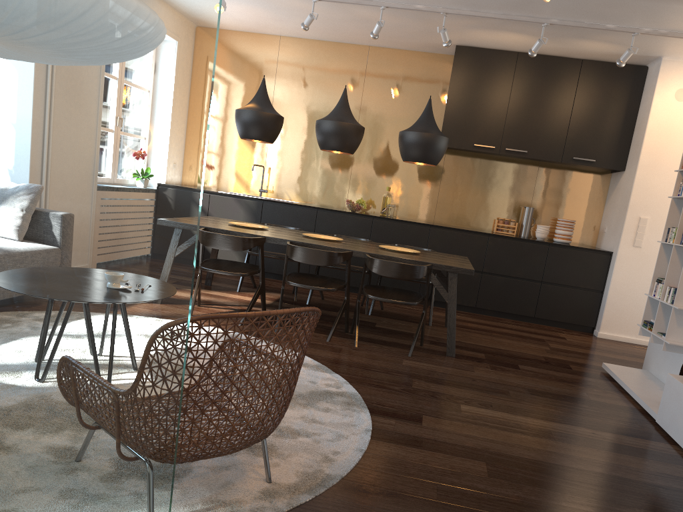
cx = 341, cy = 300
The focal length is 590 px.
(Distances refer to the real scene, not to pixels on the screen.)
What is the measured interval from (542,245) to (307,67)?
342cm

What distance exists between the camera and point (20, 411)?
3.37 feet

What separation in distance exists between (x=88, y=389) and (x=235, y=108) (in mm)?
6754

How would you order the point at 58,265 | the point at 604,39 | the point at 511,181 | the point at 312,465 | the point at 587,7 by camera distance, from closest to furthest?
the point at 58,265 < the point at 312,465 < the point at 587,7 < the point at 604,39 < the point at 511,181

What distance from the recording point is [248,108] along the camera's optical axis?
15.8 ft

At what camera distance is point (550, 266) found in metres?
6.24

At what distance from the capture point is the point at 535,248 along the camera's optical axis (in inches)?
245

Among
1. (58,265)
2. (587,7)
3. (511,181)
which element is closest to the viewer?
(58,265)

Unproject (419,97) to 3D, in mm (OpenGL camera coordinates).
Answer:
(910, 2355, -6851)

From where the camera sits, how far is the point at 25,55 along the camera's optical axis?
921 millimetres

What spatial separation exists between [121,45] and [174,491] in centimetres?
157

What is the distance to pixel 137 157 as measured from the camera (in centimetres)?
92

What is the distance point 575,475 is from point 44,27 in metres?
2.63

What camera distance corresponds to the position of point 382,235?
21.2 feet

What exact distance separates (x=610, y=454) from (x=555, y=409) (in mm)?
610

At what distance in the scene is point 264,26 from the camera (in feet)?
21.9

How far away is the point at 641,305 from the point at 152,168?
6113 mm

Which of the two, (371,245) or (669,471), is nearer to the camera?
(669,471)

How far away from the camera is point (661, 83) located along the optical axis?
5670 millimetres

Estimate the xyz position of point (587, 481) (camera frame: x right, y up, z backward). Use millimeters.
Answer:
(1098, -808, -2628)

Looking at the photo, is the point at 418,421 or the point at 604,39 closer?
the point at 418,421

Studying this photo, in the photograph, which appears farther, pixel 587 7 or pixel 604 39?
pixel 604 39

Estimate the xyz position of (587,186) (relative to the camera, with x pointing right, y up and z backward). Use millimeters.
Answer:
(2804, 1298, -6710)
